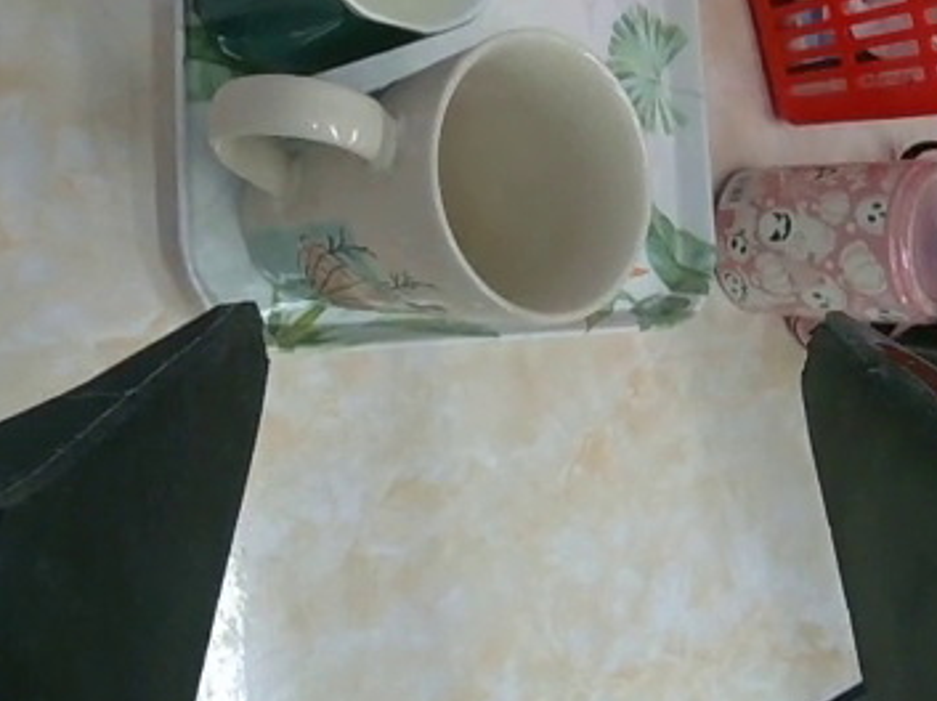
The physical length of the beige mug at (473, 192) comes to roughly 15 cm.
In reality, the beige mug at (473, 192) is 8 cm wide.
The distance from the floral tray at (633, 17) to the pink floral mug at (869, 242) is 18 cm.
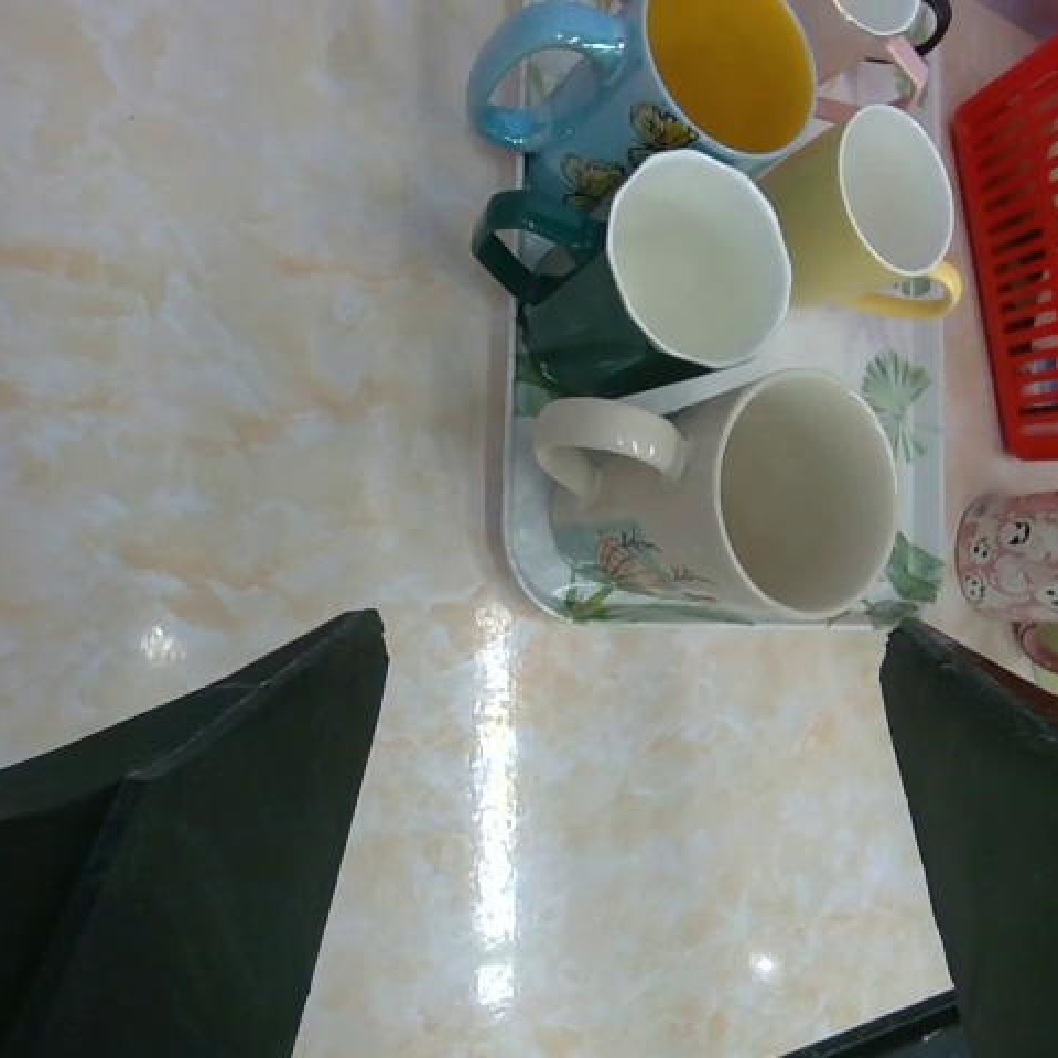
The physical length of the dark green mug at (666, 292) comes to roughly 11 cm.
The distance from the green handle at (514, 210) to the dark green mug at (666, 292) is 7 cm.
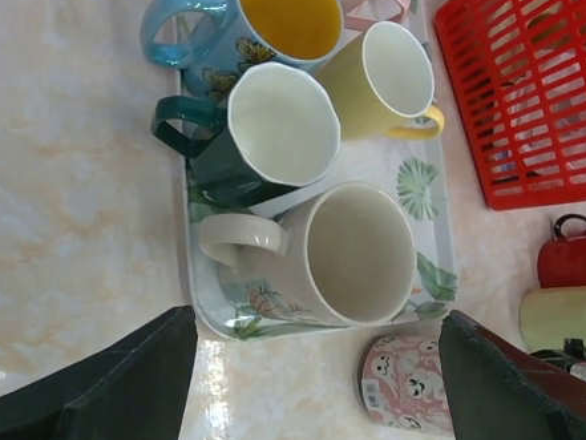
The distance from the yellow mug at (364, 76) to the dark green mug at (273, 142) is 10 cm.
